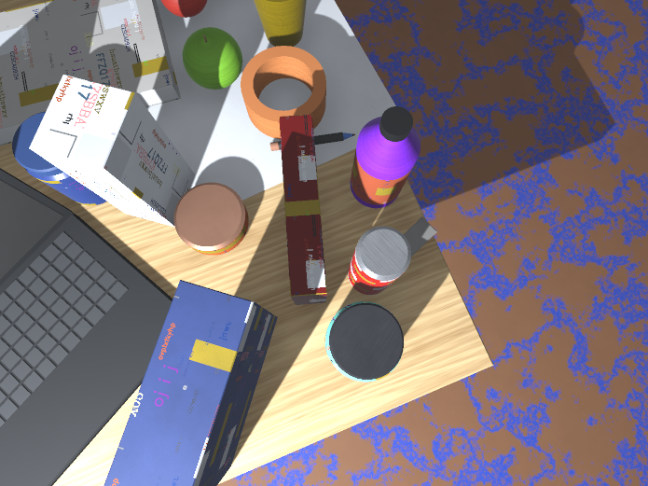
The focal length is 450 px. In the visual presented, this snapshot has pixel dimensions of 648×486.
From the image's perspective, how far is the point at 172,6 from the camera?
597 millimetres

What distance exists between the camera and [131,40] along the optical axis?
0.586 meters

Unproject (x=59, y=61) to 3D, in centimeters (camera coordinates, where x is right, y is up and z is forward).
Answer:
(-34.0, 23.4, 57.9)

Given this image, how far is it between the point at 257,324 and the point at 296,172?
0.169 m

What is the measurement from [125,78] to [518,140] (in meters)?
1.065

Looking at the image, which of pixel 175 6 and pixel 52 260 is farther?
pixel 175 6

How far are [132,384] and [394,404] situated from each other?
0.299 meters

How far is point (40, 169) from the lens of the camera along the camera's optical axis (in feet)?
1.524

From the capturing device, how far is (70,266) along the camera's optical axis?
0.544 meters

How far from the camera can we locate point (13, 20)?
1.941 ft

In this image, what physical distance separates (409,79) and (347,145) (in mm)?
823

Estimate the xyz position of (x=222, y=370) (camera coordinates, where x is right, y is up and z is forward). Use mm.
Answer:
(-75, -95, 337)

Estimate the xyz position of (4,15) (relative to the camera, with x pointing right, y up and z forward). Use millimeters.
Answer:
(-422, 300, 593)

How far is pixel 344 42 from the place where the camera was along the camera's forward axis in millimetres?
629

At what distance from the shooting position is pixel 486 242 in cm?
120.3

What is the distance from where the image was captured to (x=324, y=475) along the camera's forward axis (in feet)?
3.530

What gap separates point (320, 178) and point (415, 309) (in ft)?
0.667

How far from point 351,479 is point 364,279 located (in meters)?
0.808

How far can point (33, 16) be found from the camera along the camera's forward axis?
0.593 metres
